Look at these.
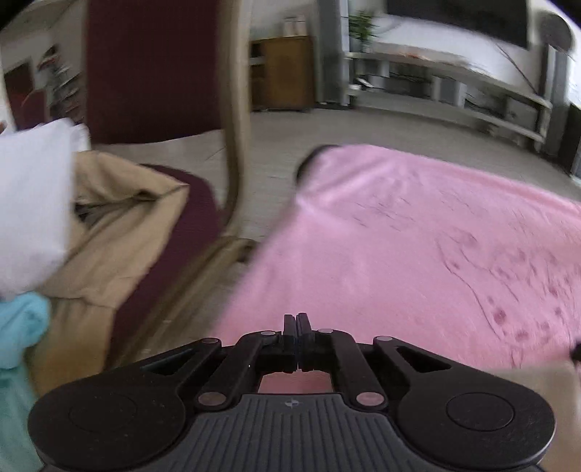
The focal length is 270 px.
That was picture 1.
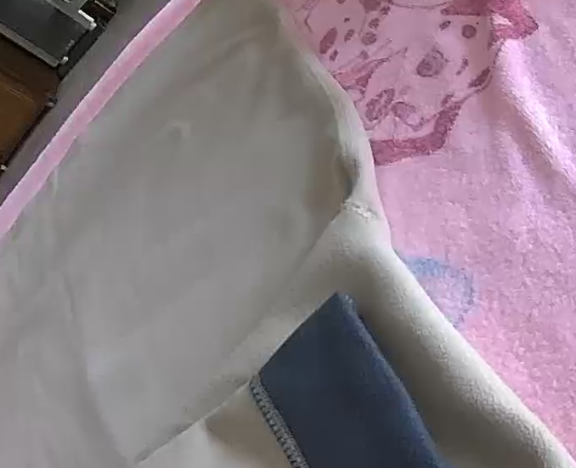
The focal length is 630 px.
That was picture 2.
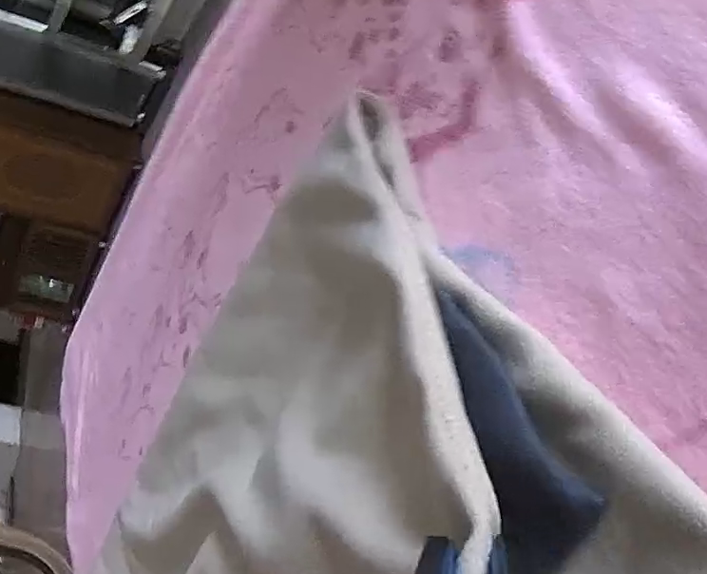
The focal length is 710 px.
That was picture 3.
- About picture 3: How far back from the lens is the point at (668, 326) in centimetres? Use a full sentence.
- The camera sees the point at (668, 326) at a depth of 15.6 cm.
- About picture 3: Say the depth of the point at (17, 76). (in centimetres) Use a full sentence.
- The point at (17, 76) appears at a camera distance of 210.8 cm.
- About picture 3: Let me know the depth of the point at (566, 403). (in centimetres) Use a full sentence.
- Looking through the camera, the point at (566, 403) is about 16.3 cm away.
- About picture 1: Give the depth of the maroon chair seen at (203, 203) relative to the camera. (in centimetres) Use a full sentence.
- The maroon chair seen at (203, 203) lies at roughly 22.8 cm from the camera.
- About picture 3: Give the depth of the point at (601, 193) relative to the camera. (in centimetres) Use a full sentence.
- The point at (601, 193) lies at roughly 18.5 cm from the camera.
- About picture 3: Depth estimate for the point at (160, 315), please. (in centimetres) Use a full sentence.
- The z-distance from the camera to the point at (160, 315) is 47.6 cm.
